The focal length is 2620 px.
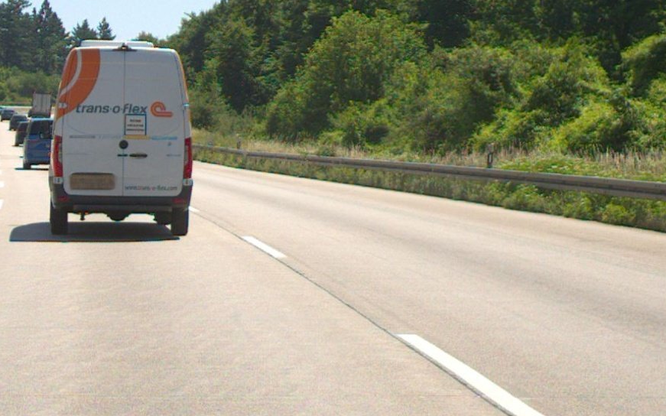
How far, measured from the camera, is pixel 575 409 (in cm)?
1457

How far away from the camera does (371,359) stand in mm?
17455

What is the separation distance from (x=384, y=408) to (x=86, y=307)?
809 centimetres

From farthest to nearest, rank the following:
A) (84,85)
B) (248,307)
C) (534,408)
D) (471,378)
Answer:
(84,85) > (248,307) > (471,378) > (534,408)

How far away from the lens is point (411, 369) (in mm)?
16844

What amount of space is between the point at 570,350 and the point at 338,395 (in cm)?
372

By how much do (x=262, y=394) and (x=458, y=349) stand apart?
11.5 feet

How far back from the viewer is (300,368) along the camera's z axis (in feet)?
54.9

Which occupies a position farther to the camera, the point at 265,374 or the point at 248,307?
the point at 248,307

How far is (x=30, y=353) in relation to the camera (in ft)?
57.7

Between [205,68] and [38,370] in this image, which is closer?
[38,370]

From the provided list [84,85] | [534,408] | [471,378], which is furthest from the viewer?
[84,85]

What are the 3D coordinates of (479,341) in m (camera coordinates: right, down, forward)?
(1.06, 0.97, 19.28)

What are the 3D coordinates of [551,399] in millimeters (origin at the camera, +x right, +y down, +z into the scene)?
(1251, 1089, 15150)

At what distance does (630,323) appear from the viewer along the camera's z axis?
21235 mm

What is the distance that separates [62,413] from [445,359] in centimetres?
419

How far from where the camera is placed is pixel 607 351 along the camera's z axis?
60.6ft

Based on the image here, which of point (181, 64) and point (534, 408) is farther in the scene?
point (181, 64)

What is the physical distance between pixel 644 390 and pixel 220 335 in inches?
181

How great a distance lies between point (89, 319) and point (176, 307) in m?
1.90

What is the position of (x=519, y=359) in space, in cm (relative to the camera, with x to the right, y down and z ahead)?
(125, 101, 1766)

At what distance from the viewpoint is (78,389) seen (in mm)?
15324

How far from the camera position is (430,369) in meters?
16.8
